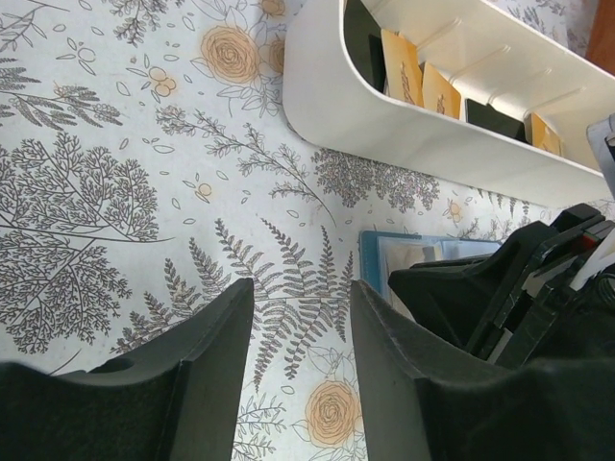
[INFO] depth to point (254, 332) (mm): 243
[INFO] range the card holder near (377, 257) to point (35, 163) (mm): 213
[INFO] the card holder near (377, 257) z-depth (mm): 295
[INFO] camera proximity point (441, 135) vs point (443, 246): point (441, 135)
[INFO] point (35, 163) range from camera (mm): 202
